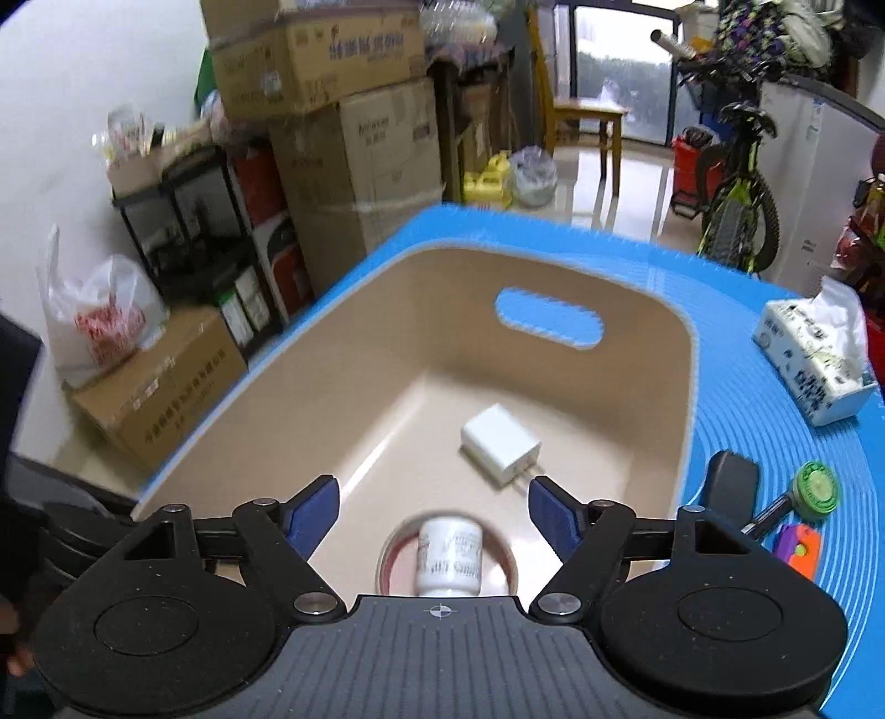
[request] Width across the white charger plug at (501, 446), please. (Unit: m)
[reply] About 0.053 m.
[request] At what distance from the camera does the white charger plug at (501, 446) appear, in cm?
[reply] About 27.3 cm.
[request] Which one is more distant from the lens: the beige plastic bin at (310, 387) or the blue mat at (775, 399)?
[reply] The blue mat.
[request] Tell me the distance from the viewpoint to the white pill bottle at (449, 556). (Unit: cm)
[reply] About 21.0 cm.
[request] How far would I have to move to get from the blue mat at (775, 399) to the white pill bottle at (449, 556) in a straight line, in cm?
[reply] About 33.5 cm.
